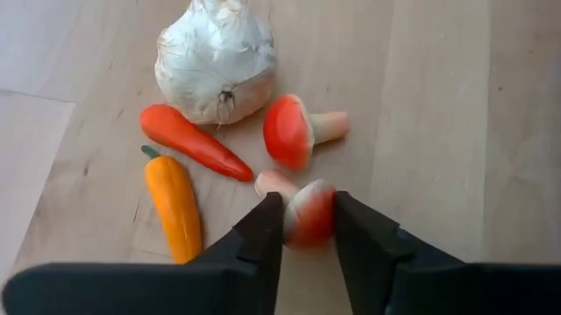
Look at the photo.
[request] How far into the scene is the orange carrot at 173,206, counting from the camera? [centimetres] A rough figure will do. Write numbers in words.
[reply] eleven centimetres
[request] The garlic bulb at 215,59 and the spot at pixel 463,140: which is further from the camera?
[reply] the spot at pixel 463,140
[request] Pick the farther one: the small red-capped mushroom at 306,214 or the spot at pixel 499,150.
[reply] the spot at pixel 499,150
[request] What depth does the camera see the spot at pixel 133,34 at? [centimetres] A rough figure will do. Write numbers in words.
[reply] fourteen centimetres
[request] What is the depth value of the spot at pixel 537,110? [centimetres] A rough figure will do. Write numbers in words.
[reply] twelve centimetres
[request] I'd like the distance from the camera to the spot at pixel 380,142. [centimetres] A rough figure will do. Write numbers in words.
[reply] twelve centimetres
